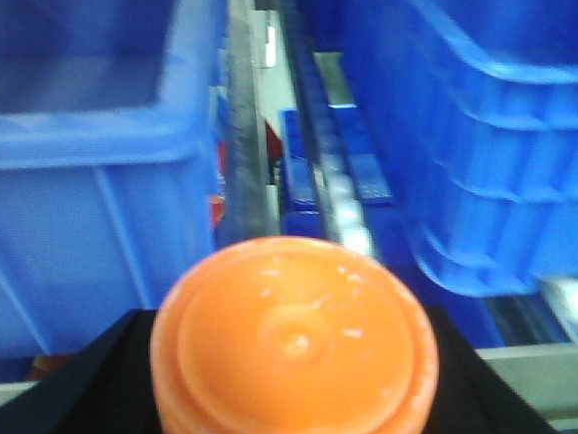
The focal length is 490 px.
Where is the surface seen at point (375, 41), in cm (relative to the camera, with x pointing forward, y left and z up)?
(45.9, -8.2, 16.6)

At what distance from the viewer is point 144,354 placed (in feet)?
0.306

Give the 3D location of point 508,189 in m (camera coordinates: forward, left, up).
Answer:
(0.293, -0.129, 0.016)

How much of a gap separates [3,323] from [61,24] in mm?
413

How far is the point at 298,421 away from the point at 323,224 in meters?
0.359

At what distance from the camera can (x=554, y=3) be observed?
608 millimetres

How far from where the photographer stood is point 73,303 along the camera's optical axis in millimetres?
245

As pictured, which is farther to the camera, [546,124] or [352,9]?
[352,9]

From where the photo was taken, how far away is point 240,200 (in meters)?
0.373

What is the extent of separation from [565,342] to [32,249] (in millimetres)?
332

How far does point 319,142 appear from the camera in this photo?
1.605 feet

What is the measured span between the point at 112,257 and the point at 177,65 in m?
0.092

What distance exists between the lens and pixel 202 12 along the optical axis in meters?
0.252

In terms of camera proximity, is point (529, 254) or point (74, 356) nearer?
point (74, 356)

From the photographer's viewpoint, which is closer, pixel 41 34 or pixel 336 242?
pixel 336 242

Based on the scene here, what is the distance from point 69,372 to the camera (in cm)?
8.0

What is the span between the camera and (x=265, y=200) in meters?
0.383

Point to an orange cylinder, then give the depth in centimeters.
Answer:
[293,331], 8.3 centimeters
